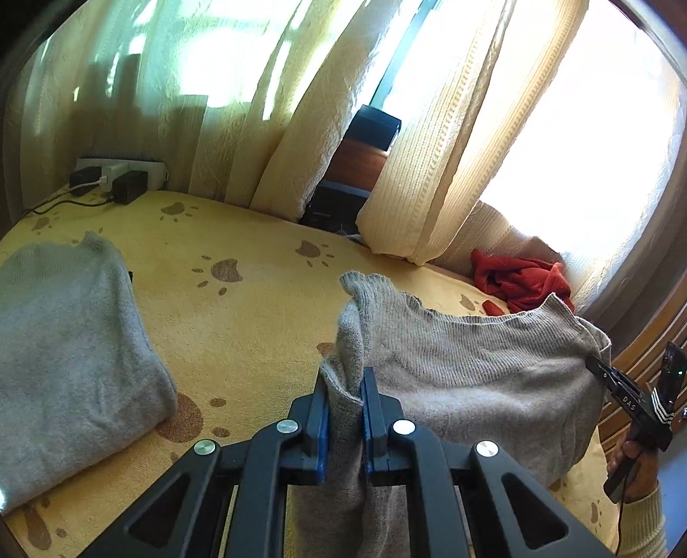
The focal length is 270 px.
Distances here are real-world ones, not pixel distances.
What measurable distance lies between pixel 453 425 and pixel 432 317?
0.08 m

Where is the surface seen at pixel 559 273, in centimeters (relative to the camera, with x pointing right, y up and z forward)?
(49.2, 2.6, 47.2)

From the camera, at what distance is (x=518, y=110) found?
24.8 cm

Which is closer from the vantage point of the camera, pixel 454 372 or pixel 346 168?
pixel 454 372

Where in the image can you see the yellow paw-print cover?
(237, 328)

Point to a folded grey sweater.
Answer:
[67,355]

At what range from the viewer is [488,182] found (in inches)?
12.81

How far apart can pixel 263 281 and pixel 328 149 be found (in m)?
0.20

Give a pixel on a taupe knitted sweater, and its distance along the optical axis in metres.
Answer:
(474, 372), 0.160 metres

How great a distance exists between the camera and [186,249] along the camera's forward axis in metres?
0.31

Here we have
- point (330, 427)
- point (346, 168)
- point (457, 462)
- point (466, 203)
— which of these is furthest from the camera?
point (346, 168)

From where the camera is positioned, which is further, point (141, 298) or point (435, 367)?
point (141, 298)

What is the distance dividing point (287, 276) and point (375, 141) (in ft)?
0.83

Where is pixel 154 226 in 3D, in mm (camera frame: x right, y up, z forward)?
(-274, 84, 318)

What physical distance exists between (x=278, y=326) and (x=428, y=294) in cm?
26.4

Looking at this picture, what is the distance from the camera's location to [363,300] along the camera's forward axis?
15.9 centimetres

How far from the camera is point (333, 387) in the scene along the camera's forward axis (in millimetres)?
100

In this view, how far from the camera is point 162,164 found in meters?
0.38

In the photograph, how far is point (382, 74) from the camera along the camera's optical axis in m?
0.30

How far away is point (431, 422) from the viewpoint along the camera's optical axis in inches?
4.78
